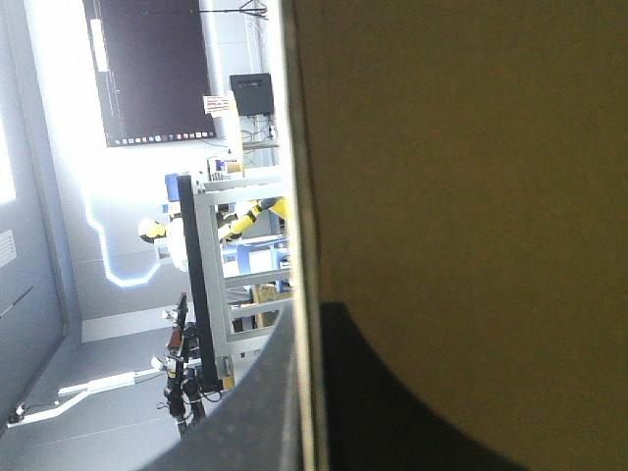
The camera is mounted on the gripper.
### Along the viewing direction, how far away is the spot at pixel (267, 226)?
Approx. 5.32 meters.

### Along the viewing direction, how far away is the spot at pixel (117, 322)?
Approx. 5.54 meters.

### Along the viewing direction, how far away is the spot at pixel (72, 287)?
Approx. 5.41 meters.

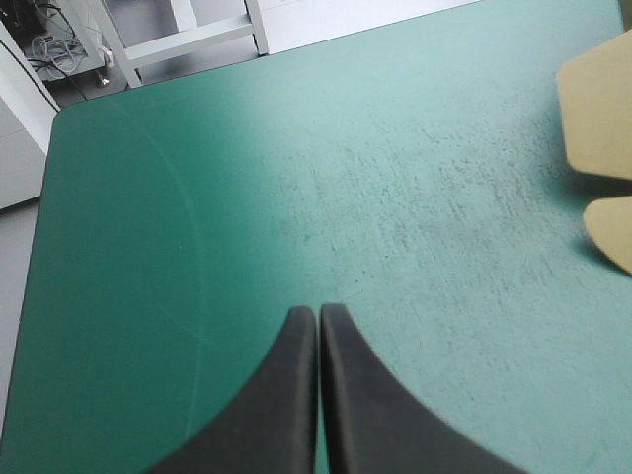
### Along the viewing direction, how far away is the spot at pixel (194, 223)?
Approx. 0.58 meters.

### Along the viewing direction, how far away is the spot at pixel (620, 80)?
Approx. 0.49 meters.

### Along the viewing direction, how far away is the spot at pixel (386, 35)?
Approx. 0.76 meters.

